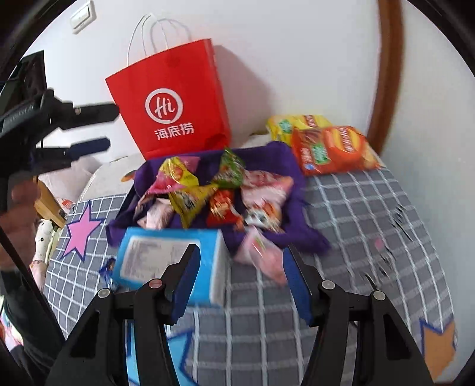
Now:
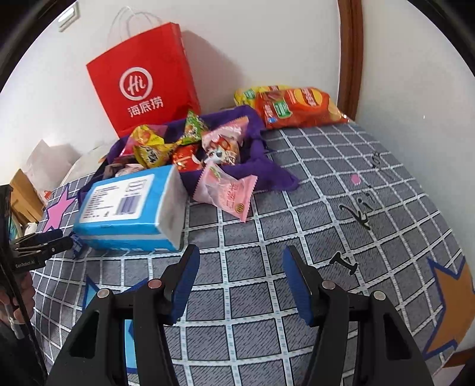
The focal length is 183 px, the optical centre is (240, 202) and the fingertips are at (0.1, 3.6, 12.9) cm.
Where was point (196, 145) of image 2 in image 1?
[233, 190]
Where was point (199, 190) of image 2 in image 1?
[241, 253]
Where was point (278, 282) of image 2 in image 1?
[304, 340]
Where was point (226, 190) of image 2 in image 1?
[269, 260]
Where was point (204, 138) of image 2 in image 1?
[245, 194]
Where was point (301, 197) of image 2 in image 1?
[329, 260]
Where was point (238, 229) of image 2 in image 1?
[275, 290]
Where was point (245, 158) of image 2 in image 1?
[285, 219]
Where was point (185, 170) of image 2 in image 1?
[224, 221]
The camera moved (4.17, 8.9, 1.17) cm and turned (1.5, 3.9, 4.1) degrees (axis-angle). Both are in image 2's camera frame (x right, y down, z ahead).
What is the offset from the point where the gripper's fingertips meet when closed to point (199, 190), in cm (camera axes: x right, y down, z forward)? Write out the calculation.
Same point in image 1: (241, 253)
Lens distortion: small
Without the rotation = (241, 253) rotated by (-1.5, -3.9, -4.1) degrees = (232, 259)
Shift in y = 259 - 190 = 69 px
Pixels from centre = 259 - 202 = 57 px
Depth = (focal length * move down - pixels from centre * move ahead) / shift = (183 * 8.9 - 57 * 1.17) / 69 = (1628.7 - 66.69) / 69 = 1562.01 / 69 = 22.6 cm
Right of the camera = (x - centre x) * depth / focal length = (199 - 240) * 22.6 / 183 = -5.1 cm
Down from the camera = (y - centre y) * depth / focal length = (190 - 202) * 22.6 / 183 = -1.5 cm
Offset = (right, down, depth) - fingertips = (-5.1, -1.5, 22.6) - (0.1, 3.6, 12.9) = (-5.2, -5.1, 9.7) cm
Between the fingers? no
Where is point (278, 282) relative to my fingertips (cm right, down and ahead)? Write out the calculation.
Same point in image 1: (304, 340)
Lens distortion: too large to triangulate
Estimated depth ≈ 15.7 cm
Right of the camera ≈ 3.5 cm
Down from the camera ≈ 7.5 cm
Offset = (right, down, depth) - fingertips = (3.5, 7.5, 15.7) - (0.1, 3.6, 12.9) = (3.4, 3.9, 2.8) cm
Between the fingers? no
